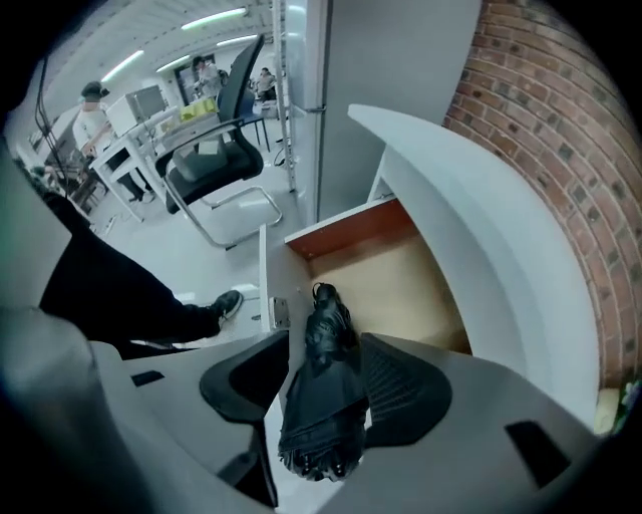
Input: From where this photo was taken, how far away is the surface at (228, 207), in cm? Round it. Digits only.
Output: 105
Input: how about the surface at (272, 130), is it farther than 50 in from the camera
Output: Yes.
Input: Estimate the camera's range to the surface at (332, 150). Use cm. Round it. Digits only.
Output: 45
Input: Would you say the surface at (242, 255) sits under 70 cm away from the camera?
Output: No.
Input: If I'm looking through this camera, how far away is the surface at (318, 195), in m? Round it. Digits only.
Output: 0.62
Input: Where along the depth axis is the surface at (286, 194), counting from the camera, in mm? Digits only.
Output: 1118
